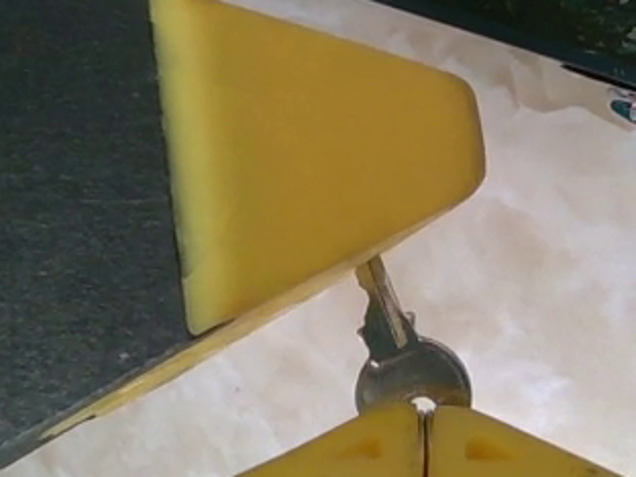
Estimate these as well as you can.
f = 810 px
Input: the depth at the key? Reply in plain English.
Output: About 10.7 cm.
